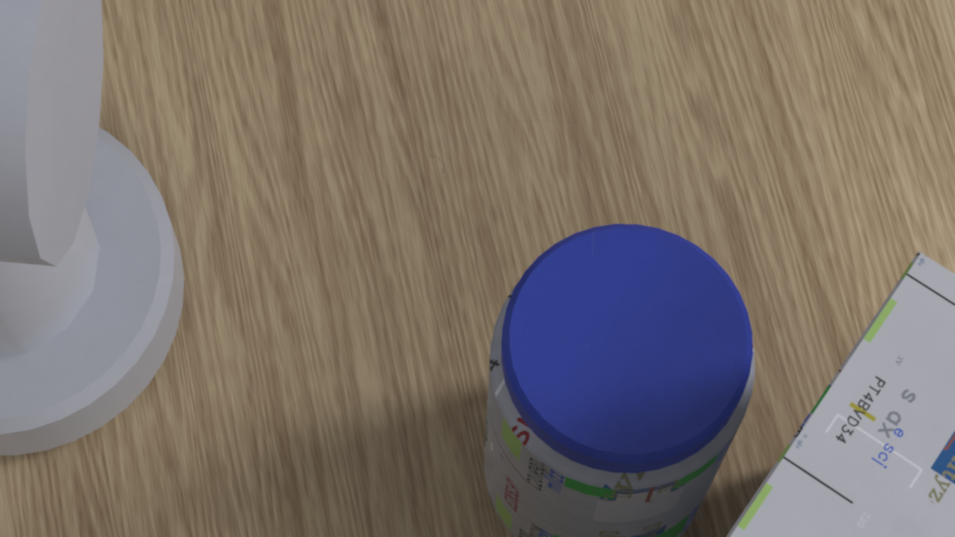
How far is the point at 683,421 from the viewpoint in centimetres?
57.1

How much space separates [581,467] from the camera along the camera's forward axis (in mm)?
584

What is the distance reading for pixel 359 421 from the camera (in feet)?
2.359

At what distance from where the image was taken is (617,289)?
58.4 centimetres

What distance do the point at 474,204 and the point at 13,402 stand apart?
175 mm

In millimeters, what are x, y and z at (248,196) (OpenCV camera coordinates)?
(-81, -25, 746)

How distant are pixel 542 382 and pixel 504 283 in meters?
0.164

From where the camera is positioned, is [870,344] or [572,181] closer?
[870,344]

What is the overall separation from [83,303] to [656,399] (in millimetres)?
217

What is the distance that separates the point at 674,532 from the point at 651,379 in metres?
0.113

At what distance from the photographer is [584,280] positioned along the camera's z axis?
1.917 feet

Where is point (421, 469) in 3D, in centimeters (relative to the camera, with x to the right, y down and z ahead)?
(-1.9, 6.8, 71.4)

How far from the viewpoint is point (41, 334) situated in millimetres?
683

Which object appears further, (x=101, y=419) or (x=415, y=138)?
(x=415, y=138)

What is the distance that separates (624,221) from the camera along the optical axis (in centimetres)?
74.4

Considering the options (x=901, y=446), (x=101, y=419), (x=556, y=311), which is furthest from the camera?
(x=101, y=419)

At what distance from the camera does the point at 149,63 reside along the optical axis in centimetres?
76.3

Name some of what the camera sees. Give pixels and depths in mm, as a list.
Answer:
- jar (615,385): 574 mm
